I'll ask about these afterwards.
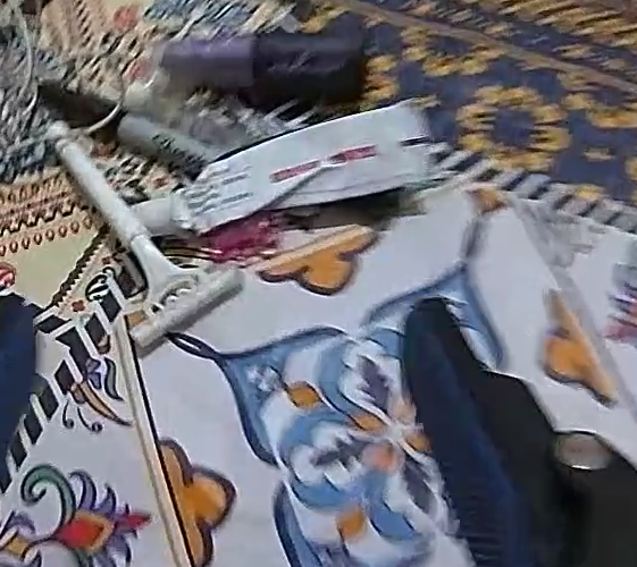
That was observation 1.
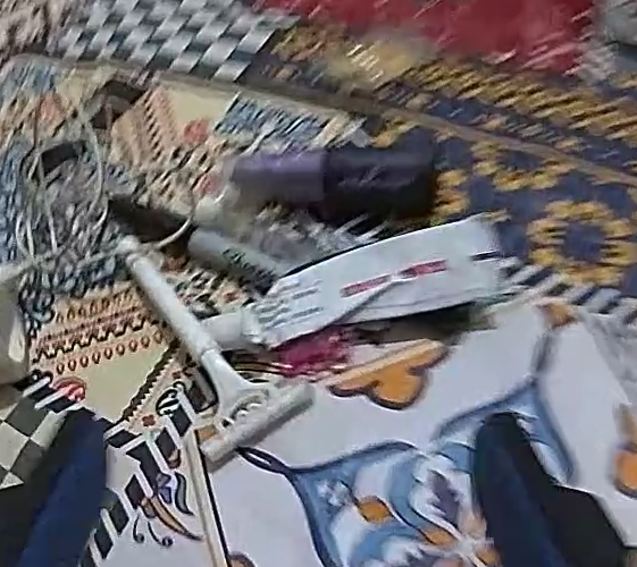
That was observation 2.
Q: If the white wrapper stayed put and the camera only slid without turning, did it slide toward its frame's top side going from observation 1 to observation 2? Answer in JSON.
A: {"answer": "yes"}
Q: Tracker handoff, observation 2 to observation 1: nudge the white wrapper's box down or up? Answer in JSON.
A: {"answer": "up"}
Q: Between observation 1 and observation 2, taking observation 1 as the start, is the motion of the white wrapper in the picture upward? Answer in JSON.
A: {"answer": "no"}
